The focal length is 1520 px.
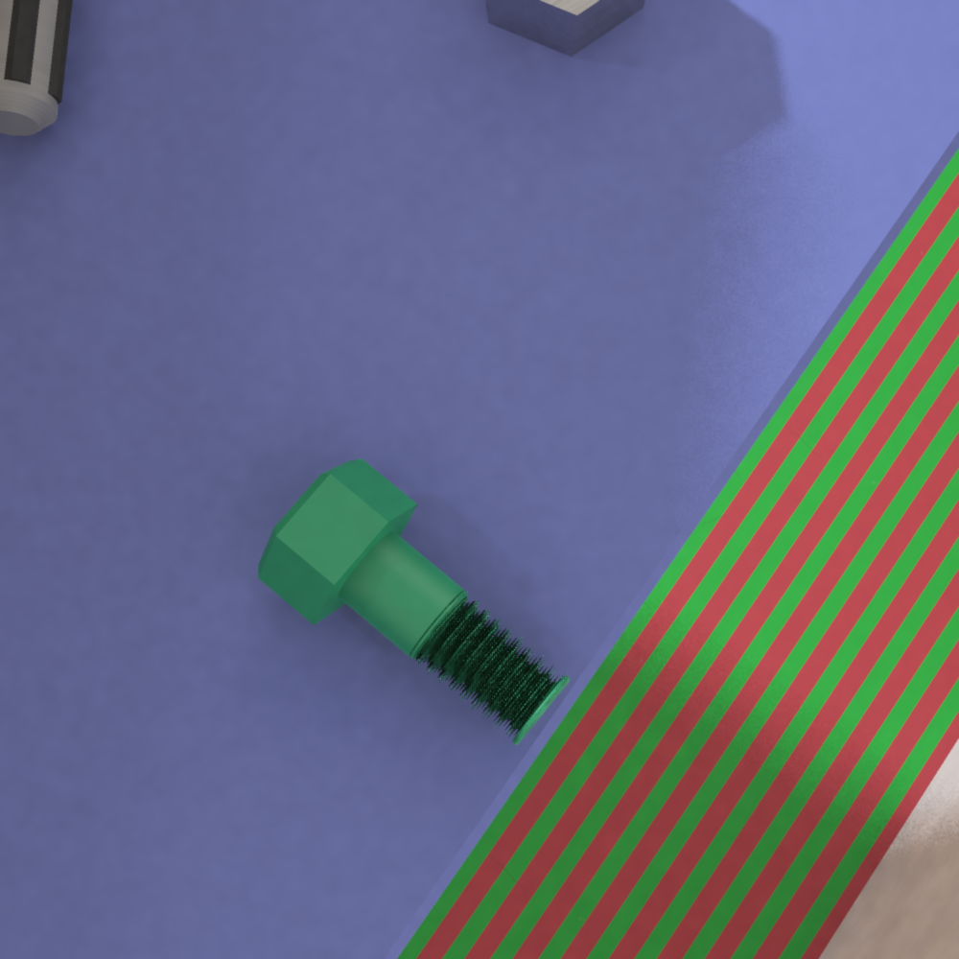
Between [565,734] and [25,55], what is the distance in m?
0.686

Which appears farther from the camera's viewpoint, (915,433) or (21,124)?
(915,433)

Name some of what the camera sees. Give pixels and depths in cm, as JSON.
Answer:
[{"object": "bolt", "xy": [398, 592], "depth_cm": 26.6}]

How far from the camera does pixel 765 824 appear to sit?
2.981ft

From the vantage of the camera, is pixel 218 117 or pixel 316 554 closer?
pixel 316 554

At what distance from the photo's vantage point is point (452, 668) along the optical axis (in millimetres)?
268

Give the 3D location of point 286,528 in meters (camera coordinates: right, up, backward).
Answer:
(-0.034, -0.009, -0.263)

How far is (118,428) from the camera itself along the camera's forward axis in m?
0.293

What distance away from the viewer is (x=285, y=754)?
280 millimetres

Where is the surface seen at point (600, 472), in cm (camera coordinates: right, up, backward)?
(2.3, 0.1, -29.1)

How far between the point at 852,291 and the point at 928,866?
591mm

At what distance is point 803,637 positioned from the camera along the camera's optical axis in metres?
0.932

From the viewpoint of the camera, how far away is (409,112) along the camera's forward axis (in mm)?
307

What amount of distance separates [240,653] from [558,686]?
0.202ft

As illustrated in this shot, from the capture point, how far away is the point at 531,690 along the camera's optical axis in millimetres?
265

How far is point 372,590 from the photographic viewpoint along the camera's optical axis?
0.267 m

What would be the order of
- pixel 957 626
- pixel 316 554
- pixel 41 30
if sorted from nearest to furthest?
pixel 316 554 → pixel 41 30 → pixel 957 626

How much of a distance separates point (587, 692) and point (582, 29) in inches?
26.08
